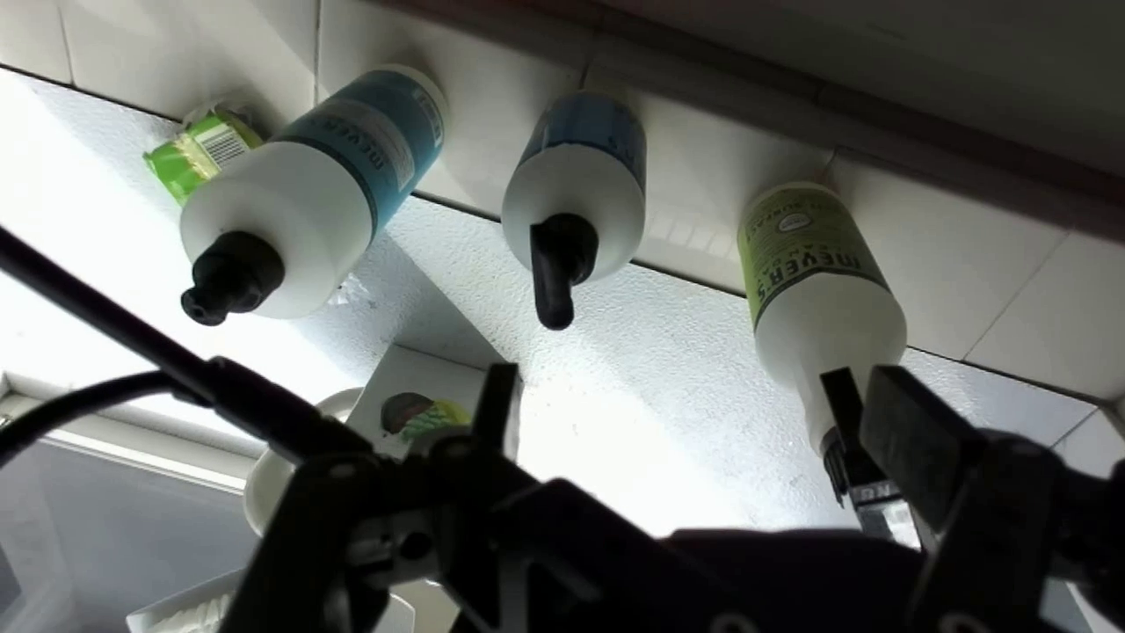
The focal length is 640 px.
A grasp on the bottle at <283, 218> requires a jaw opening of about 6 centimeters.
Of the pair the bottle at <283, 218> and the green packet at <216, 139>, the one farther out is the green packet.
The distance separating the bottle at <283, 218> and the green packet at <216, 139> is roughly 20 centimeters.
